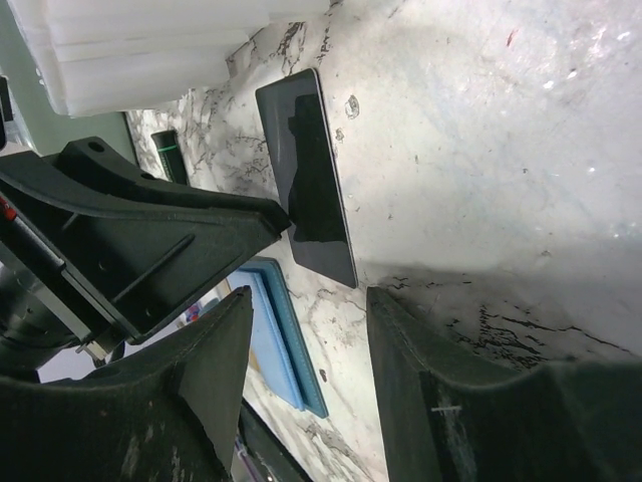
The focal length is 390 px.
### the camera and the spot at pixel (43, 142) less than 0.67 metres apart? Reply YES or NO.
YES

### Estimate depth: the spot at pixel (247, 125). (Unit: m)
0.199 metres

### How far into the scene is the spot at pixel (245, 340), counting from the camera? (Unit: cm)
13.1 centimetres

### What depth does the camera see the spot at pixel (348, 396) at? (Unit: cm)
20.7 centimetres

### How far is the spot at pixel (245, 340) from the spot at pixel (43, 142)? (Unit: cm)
47.1 centimetres

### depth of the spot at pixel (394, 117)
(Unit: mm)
112 millimetres

